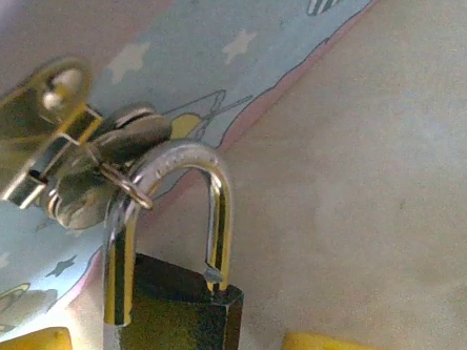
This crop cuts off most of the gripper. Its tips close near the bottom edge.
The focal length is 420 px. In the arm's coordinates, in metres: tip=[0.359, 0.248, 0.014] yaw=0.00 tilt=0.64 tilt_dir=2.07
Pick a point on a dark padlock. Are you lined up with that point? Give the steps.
Dark padlock: pixel (176, 341)
Going straight down, the gripper lands at: (183, 348)
Error right in the picture ~ 0.001 m
Error up in the picture ~ 0.004 m
Picture right, in the arm's axes = (cos(yaw), sin(yaw)) = (cos(0.00), sin(0.00)) = (1.000, 0.000)
Picture up, in the arm's axes = (-sin(yaw), cos(yaw)) = (0.000, 1.000)
Move = error right * picture right + error up * picture up = 0.001 * (1.000, 0.000) + 0.004 * (0.000, 1.000) = (0.001, 0.004) m
Goal = tip + move = (0.359, 0.248) + (0.001, 0.004) = (0.360, 0.252) m
Length of the move = sqrt(0.001**2 + 0.004**2) = 0.004 m
Lined up (within 0.02 m)? 0.004 < 0.02, so yes
